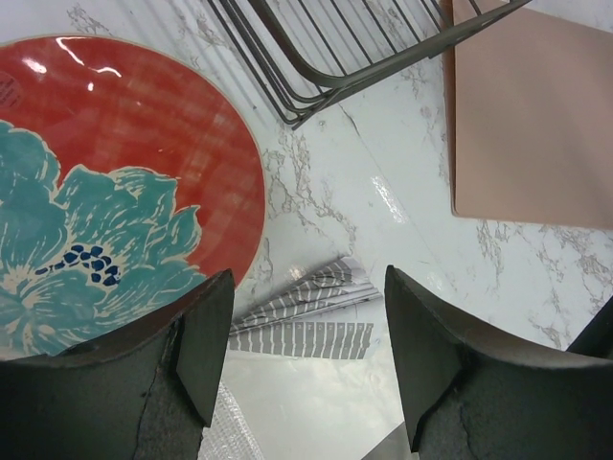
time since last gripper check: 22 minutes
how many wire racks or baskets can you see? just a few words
just one
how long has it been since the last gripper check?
it's been 22 minutes since the last gripper check.
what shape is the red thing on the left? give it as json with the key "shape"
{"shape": "round"}
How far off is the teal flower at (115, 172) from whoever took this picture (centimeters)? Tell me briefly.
25.9 cm from the camera.
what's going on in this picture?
a black gripper is over a white marbled surface with a red floral plate, a striped piece of material, part of a metal wire rack and a flat brownish-pink panel.
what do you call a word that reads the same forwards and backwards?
it's called a palindrome.
